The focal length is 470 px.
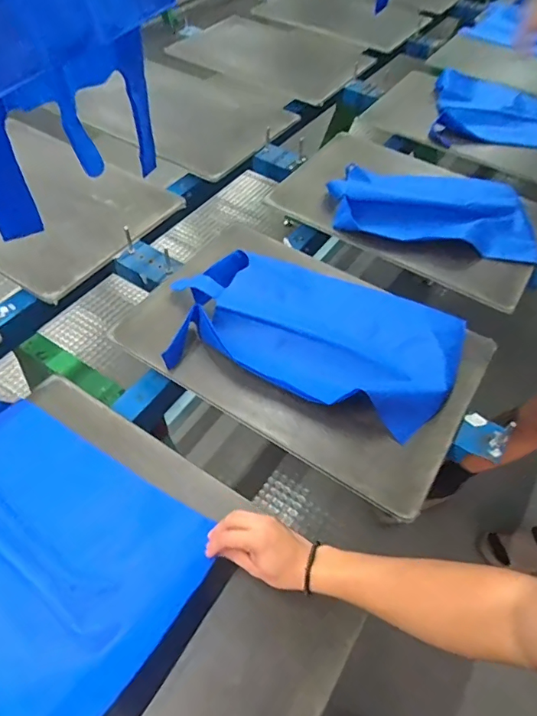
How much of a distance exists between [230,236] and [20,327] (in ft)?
1.531

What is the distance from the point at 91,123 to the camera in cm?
134.3

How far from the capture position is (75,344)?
2014mm

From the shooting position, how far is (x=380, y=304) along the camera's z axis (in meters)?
0.912

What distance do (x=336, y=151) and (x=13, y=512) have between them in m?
1.097

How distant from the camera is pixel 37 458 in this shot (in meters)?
0.694

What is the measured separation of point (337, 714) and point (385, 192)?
1.281m

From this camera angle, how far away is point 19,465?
0.682 metres

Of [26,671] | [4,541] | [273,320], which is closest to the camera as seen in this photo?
[26,671]

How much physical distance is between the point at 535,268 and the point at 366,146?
0.562 meters

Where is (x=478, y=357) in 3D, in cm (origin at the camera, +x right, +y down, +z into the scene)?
(37.6, -0.1, 84.9)

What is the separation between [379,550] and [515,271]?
0.920 meters

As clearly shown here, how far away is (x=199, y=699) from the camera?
1.759 ft

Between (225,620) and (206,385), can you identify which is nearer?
(225,620)

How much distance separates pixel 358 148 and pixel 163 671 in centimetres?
124.5

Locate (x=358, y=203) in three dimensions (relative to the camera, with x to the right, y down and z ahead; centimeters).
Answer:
(20.1, -34.5, 106.8)

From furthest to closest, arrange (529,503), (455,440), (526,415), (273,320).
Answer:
(529,503), (526,415), (273,320), (455,440)

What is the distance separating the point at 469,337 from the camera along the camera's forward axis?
872mm

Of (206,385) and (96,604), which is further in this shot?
(206,385)

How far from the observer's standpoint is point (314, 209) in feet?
3.833

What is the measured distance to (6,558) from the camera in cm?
58.8

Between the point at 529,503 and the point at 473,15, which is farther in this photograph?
the point at 473,15

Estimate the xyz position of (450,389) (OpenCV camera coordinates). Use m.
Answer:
(0.307, 0.054, 0.796)
